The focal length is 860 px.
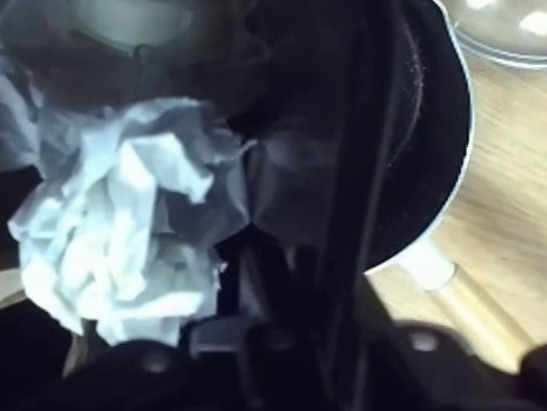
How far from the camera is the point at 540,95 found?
0.492 meters

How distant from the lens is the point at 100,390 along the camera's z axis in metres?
0.112

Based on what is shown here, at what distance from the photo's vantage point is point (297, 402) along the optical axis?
0.106 m

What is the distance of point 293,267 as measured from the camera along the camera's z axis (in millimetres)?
152

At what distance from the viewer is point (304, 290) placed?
147 millimetres

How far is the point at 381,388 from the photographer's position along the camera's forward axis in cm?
13.3

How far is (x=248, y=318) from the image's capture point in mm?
141

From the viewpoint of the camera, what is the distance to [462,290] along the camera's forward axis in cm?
45.1

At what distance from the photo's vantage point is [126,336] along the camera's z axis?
0.541 feet
